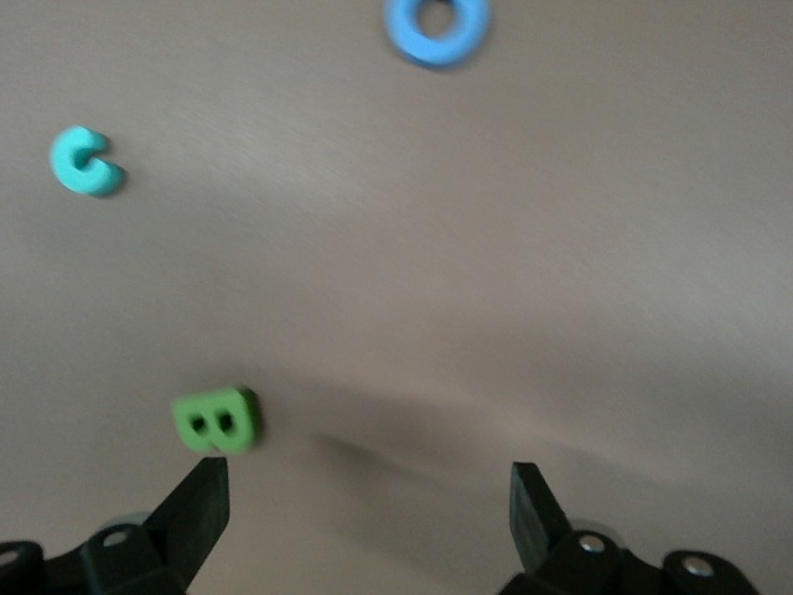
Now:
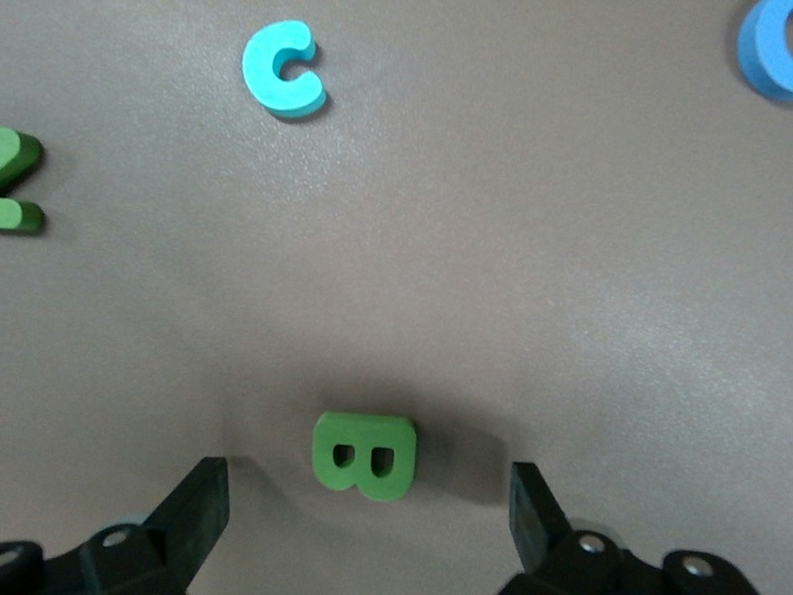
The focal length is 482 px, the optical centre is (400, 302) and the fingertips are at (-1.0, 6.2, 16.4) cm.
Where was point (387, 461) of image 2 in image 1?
[230, 420]
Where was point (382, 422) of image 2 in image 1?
[217, 393]
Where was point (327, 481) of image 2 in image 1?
[191, 444]
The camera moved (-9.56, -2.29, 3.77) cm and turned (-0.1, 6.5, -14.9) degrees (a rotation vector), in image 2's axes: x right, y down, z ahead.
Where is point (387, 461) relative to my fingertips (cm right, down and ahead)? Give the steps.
Same point in image 1: (230, 420)
Lens distortion: small
Without the rotation = (230, 420) rotated by (0.1, -6.5, 14.9) degrees = (140, 368)
Disparity in x = 140 - 387 = -247 px
Pixels from centre = 140 - 400 = -260 px
Depth = (focal length * move right - pixels from centre * move ahead) / disparity = (482 * (-9.56) - (-260) * 3.77) / (-247) = (-4607.92 - (-980.2)) / (-247) = -3627.72 / (-247) = 14.7 cm
Right of the camera = (x - centre x) * depth / focal length = (387 - 400) * 14.7 / 482 = -0.4 cm
Down from the camera = (y - centre y) * depth / focal length = (461 - 302) * 14.7 / 482 = 4.8 cm
Offset = (right, down, depth) - fingertips = (-0.4, 4.8, 14.7) - (-1.0, 6.2, 16.4) = (0.6, -1.4, -1.7) cm
If I closed now, would that point be between the fingertips? maybe
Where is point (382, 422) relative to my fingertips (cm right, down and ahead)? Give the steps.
Same point in image 1: (217, 393)
Lens distortion: small
Without the rotation = (217, 393) rotated by (0.1, -6.5, 14.9) degrees = (133, 337)
Disparity in x = 133 - 382 = -249 px
Pixels from centre = 133 - 400 = -267 px
Depth = (focal length * move right - pixels from centre * move ahead) / disparity = (482 * (-9.56) - (-267) * 3.77) / (-249) = (-4607.92 - (-1006.59)) / (-249) = -3601.33 / (-249) = 14.5 cm
Right of the camera = (x - centre x) * depth / focal length = (382 - 400) * 14.5 / 482 = -0.5 cm
Down from the camera = (y - centre y) * depth / focal length = (422 - 302) * 14.5 / 482 = 3.6 cm
Offset = (right, down, depth) - fingertips = (-0.5, 3.6, 14.5) - (-1.0, 6.2, 16.4) = (0.5, -2.6, -1.9) cm
If I closed now, would that point be between the fingertips? no
